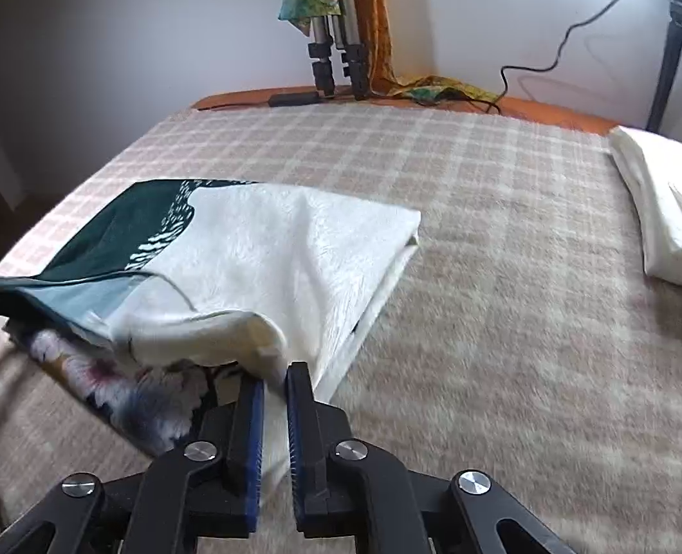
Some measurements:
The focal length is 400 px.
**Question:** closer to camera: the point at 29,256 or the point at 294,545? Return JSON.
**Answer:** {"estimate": "point at 294,545"}

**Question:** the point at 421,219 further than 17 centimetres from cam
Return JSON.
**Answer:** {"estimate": true}

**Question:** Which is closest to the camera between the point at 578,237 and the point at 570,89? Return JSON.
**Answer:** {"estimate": "point at 578,237"}

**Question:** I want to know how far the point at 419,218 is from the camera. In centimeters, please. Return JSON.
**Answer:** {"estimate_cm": 26.7}

